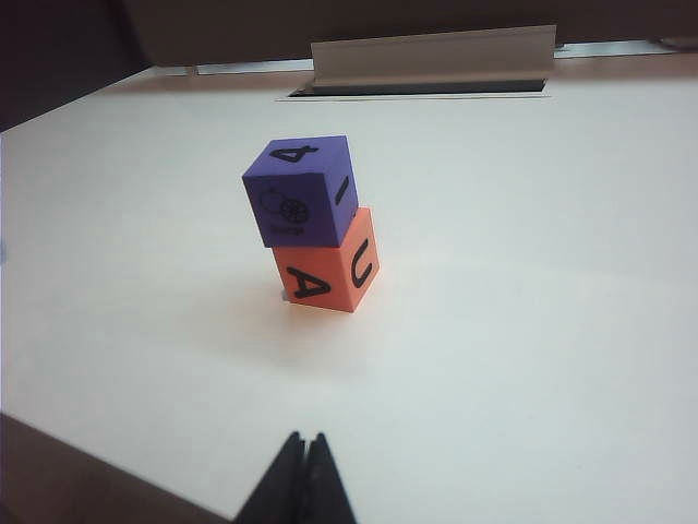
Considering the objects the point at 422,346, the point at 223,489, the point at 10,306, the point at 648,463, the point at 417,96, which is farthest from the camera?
the point at 417,96

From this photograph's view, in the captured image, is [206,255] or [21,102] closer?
[206,255]

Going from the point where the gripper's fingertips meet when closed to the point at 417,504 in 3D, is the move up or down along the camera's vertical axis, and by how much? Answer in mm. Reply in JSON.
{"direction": "down", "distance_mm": 66}

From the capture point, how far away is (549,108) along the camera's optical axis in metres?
0.552

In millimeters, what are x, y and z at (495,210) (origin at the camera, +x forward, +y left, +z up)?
(396, -112, 40)

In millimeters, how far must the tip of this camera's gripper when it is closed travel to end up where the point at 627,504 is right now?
166

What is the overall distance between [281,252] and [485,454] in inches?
6.46

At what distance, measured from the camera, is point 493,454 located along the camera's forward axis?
0.225m

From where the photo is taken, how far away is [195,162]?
0.597 meters

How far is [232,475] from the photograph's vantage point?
0.237 metres

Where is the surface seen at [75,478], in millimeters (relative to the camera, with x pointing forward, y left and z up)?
(287, 162, -126)

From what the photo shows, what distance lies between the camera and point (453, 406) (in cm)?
24.9

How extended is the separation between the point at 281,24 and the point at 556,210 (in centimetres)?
65.0

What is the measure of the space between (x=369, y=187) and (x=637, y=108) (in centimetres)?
29.4

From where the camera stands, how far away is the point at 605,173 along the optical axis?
16.36 inches

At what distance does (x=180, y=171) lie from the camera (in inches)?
22.76

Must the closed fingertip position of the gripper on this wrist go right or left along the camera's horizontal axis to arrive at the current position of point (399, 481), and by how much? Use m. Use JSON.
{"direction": "right", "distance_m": 0.029}

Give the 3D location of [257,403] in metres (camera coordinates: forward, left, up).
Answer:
(0.271, 0.053, -0.078)

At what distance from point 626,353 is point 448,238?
0.490 feet

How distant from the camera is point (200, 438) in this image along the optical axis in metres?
0.258

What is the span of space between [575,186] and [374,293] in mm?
199

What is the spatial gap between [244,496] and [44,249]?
0.365m

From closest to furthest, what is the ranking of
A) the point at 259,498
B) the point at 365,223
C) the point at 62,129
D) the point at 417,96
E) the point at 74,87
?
the point at 259,498 < the point at 365,223 < the point at 417,96 < the point at 62,129 < the point at 74,87

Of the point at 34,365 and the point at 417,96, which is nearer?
the point at 34,365

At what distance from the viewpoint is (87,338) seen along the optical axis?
34.5 cm

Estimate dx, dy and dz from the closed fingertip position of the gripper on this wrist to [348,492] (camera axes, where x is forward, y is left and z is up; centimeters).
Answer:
(12.5, -0.6, -6.6)

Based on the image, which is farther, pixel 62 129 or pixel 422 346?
pixel 62 129
